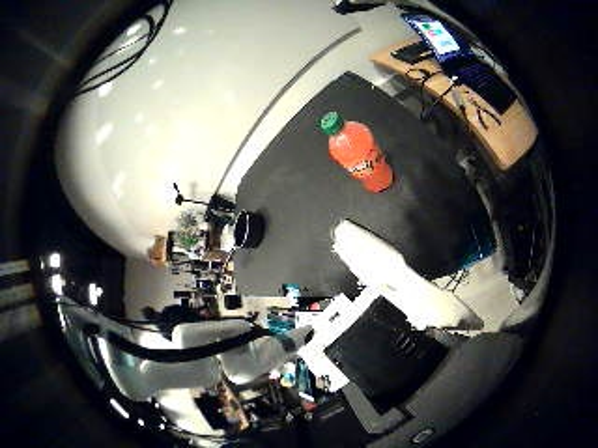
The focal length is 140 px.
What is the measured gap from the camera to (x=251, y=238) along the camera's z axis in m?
0.633

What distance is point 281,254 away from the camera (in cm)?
54.6

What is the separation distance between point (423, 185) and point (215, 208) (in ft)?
5.000

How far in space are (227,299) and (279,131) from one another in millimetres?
3020

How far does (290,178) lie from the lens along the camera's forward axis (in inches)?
23.74

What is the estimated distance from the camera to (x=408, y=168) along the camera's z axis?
261 mm

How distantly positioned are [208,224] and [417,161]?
1.874 m

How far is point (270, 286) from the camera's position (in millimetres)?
559

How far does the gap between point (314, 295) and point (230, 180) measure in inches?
45.81

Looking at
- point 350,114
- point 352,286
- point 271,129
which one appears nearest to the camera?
point 352,286

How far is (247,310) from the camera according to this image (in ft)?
7.550

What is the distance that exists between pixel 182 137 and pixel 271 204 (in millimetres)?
821

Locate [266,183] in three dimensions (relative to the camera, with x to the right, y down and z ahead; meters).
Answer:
(-0.169, -0.206, 0.769)

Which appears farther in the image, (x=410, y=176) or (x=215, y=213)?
(x=215, y=213)

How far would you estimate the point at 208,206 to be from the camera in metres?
1.325

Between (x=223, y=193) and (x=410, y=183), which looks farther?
(x=223, y=193)

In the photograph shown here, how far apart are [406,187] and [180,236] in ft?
6.466

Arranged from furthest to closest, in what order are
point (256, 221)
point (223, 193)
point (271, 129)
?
point (223, 193) → point (271, 129) → point (256, 221)

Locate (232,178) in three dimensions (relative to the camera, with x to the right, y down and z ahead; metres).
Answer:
(-0.557, -0.372, 1.147)

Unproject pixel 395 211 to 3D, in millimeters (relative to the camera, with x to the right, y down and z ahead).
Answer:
(216, -20, 275)

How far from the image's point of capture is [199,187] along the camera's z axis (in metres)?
1.160

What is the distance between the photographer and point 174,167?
35.06 inches

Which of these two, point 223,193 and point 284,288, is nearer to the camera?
point 284,288
